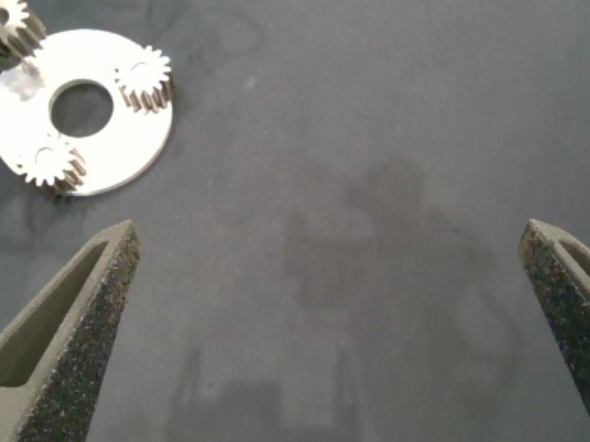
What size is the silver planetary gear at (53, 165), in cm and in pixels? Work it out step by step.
Actual size ≈ 4.0 cm
Opposite edges: (33, 186), (72, 147)
Apparent size = √((72 - 33)² + (186 - 147)²) = 55 px
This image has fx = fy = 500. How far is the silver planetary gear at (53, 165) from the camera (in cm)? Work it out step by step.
Depth = focal length × actual size / apparent size = 500 × 4.0 / 55 = 36.4 cm
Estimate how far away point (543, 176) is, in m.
0.39
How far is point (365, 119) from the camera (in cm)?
39.7
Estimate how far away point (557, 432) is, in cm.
35.2
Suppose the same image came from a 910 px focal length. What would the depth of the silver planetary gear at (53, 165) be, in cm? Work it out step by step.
Depth = focal length × actual size / apparent size = 910 × 4.0 / 55 = 66.2 cm
